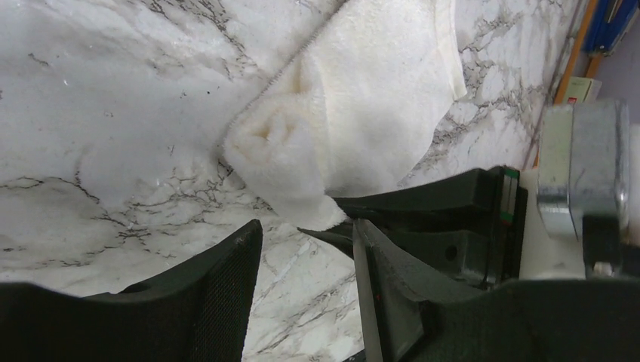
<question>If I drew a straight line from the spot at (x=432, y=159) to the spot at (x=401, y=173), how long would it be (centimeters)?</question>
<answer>7.7cm</answer>
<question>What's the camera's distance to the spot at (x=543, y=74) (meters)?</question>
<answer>0.527m</answer>
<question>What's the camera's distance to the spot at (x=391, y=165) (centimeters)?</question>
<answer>28.1cm</answer>
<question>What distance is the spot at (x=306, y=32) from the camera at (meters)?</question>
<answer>0.198m</answer>
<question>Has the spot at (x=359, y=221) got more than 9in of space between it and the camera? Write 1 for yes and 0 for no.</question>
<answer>0</answer>
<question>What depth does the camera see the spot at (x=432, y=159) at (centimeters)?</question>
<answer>35.6cm</answer>
